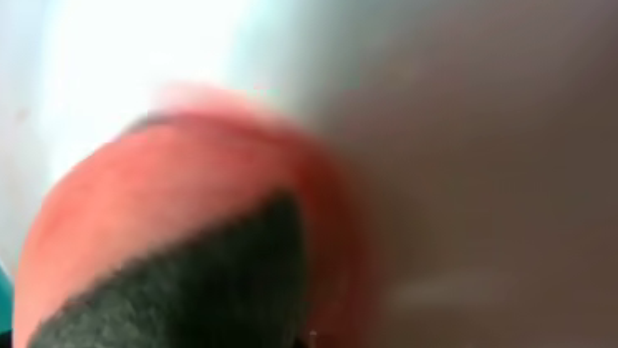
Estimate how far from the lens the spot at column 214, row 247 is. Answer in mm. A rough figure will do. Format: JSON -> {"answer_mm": 86}
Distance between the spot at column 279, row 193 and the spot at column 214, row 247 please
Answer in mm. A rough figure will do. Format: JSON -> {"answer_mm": 14}
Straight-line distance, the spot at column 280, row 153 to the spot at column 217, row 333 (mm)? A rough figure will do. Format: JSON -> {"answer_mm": 31}
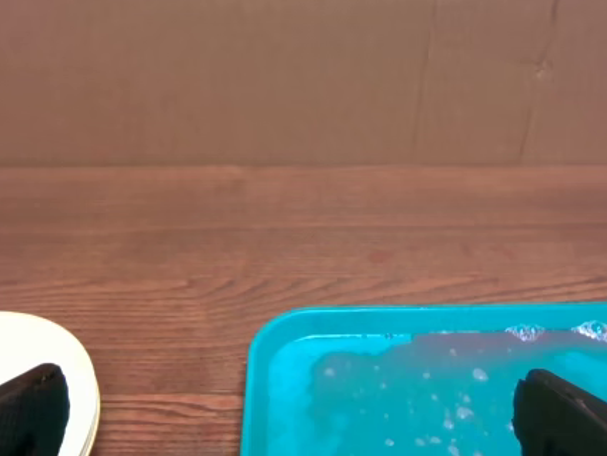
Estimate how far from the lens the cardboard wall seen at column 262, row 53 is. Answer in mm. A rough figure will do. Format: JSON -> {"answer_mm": 561}
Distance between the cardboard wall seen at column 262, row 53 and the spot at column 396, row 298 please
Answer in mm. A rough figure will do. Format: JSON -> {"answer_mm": 346}
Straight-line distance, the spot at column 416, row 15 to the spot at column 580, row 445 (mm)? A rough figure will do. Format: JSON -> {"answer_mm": 555}
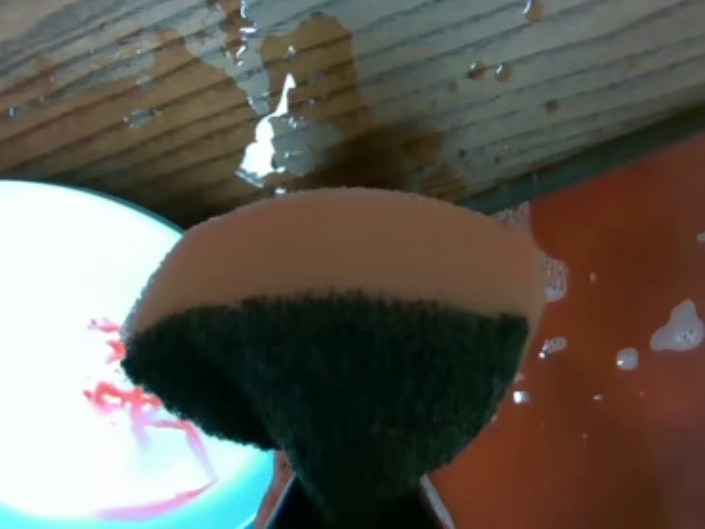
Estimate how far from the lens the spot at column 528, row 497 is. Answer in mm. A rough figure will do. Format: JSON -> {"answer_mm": 285}
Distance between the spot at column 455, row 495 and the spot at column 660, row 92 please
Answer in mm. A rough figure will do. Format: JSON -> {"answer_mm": 191}
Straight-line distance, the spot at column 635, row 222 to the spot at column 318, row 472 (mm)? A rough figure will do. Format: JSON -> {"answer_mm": 205}
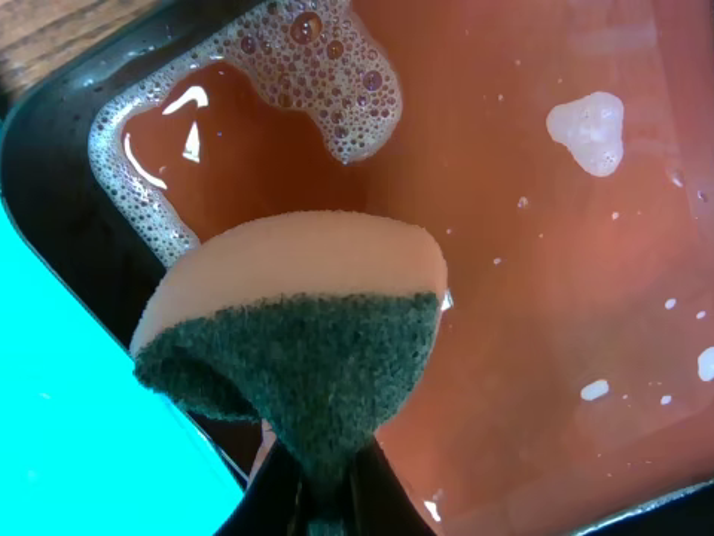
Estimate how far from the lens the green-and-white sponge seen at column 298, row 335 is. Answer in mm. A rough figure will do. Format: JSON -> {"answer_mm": 74}
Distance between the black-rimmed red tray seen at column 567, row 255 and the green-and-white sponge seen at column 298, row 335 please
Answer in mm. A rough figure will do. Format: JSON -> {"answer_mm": 122}
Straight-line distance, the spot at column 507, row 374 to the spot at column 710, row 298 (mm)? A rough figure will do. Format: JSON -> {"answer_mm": 76}
